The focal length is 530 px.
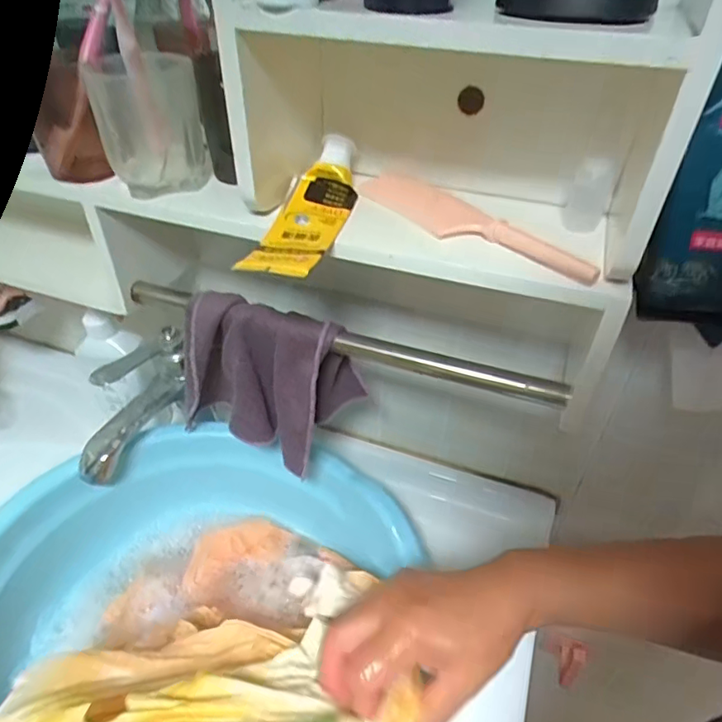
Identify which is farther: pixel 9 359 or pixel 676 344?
pixel 9 359

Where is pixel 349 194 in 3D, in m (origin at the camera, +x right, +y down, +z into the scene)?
(-0.008, -0.126, 0.400)

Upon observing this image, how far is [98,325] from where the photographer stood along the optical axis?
0.567 metres

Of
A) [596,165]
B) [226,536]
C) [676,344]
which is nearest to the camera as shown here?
[596,165]

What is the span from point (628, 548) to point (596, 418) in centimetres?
16.2

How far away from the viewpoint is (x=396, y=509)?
51.6cm

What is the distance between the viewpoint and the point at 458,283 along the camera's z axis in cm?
33.7

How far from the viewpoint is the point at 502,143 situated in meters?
0.372

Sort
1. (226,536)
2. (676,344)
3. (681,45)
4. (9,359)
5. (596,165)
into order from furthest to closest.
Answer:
(9,359) → (226,536) → (676,344) → (596,165) → (681,45)

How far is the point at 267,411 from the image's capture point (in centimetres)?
48.2

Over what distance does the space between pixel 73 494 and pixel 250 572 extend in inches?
7.48

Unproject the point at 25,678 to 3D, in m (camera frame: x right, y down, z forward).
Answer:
(-0.220, 0.208, 0.347)

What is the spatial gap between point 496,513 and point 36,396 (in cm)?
61.8

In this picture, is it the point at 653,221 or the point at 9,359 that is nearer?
the point at 653,221

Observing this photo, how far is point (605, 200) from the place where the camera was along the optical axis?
0.364 metres

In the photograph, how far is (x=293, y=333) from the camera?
43.3cm

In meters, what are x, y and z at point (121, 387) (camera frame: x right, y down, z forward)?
(-0.278, 0.030, 0.616)

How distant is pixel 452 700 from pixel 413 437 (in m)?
0.323

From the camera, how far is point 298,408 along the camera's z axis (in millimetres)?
452

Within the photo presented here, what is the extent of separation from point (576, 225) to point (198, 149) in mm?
295

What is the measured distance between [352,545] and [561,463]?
23.3 cm

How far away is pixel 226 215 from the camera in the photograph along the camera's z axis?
0.376m

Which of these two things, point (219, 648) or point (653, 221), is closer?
point (653, 221)
